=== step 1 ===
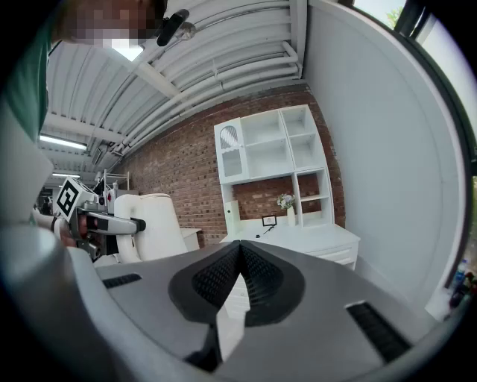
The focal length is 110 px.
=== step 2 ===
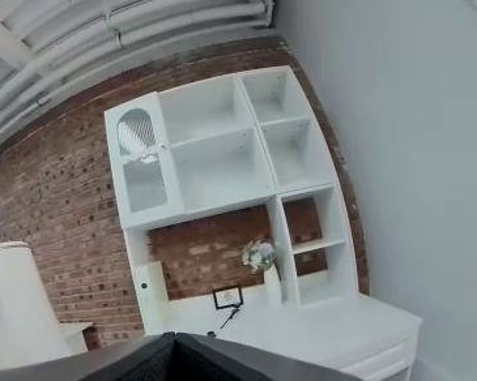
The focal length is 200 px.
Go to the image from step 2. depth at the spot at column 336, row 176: 3.2 feet
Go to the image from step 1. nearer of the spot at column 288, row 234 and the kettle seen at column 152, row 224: The kettle seen at column 152, row 224
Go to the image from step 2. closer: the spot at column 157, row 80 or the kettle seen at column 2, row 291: The kettle seen at column 2, row 291
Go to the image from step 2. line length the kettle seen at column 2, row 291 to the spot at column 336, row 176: 3.8 feet
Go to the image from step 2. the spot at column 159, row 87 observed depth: 4.6 feet
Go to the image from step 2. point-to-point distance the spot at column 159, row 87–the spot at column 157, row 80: 0.3 feet
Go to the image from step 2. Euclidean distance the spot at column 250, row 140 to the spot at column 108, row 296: 4.2 feet
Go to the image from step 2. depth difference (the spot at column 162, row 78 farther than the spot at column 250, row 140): 1.1 feet
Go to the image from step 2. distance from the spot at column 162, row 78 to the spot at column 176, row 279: 4.8 feet
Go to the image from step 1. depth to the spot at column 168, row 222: 0.9 feet
